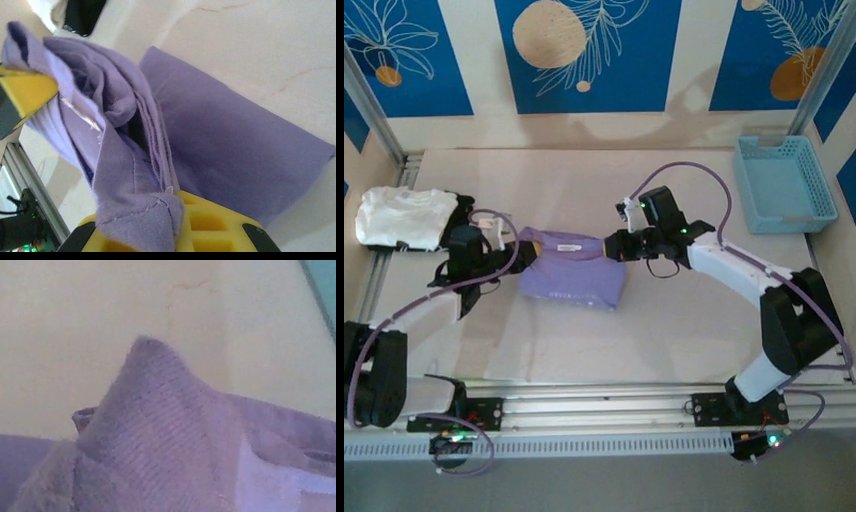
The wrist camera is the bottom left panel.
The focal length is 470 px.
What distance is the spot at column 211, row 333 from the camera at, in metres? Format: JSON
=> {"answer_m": 0.407}
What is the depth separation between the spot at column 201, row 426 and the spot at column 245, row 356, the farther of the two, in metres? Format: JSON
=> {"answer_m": 0.354}
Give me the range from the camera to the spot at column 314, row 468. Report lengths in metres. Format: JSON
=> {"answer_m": 0.140}
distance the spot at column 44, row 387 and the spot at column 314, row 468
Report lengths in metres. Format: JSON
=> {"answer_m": 0.162}
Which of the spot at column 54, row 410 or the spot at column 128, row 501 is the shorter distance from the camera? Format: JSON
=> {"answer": "spot at column 128, row 501"}
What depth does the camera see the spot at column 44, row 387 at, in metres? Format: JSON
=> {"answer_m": 0.256}
